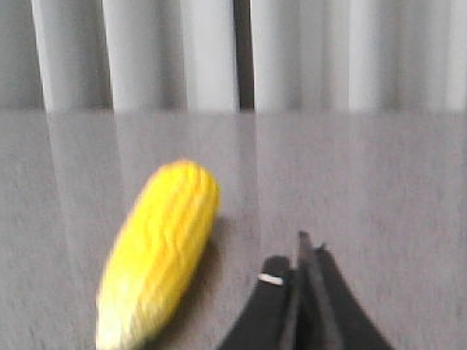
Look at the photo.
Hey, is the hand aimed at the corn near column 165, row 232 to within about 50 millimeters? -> no
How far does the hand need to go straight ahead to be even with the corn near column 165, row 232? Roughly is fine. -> 22 centimeters
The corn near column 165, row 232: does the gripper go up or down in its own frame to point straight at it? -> down
